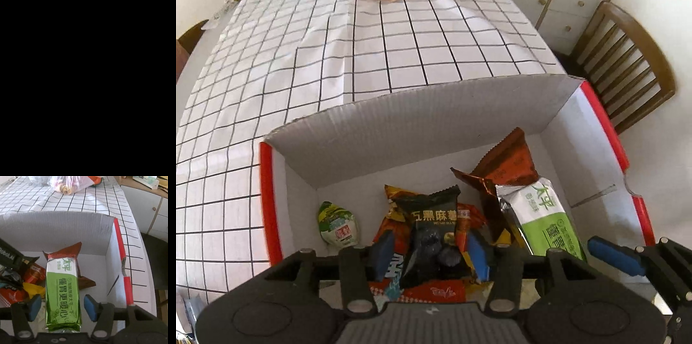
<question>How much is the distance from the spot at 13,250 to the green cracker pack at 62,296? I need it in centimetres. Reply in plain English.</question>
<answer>Around 7.4 cm, point to point.</answer>
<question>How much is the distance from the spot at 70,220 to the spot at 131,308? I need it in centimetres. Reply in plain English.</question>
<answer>Around 18.9 cm, point to point.</answer>
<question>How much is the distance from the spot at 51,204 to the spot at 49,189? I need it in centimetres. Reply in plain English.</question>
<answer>Around 16.3 cm, point to point.</answer>
